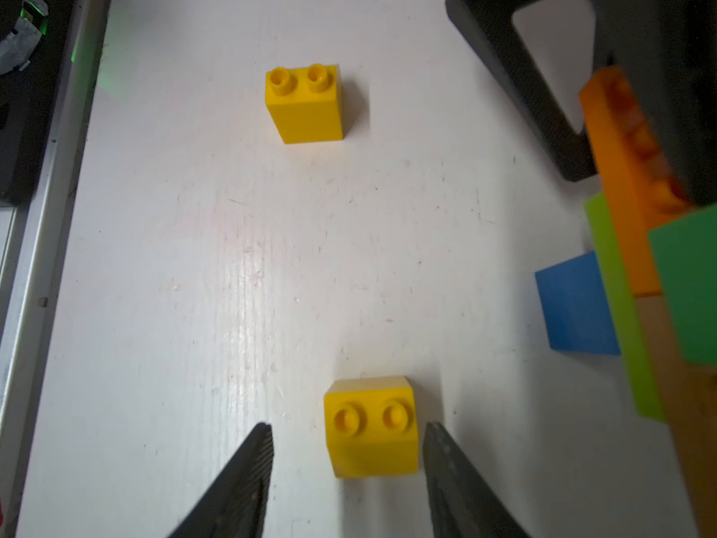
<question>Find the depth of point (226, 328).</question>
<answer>approx. 14.0 cm</answer>
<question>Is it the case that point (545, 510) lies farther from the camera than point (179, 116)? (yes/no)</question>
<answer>no</answer>
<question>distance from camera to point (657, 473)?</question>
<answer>approx. 12.3 cm</answer>
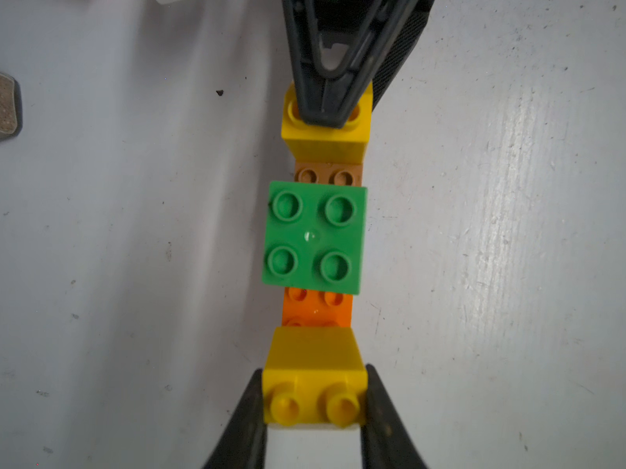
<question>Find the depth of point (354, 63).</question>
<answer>approx. 8.0 cm</answer>
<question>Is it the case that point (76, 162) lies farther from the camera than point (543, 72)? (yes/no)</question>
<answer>yes</answer>
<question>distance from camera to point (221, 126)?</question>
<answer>approx. 19.1 cm</answer>
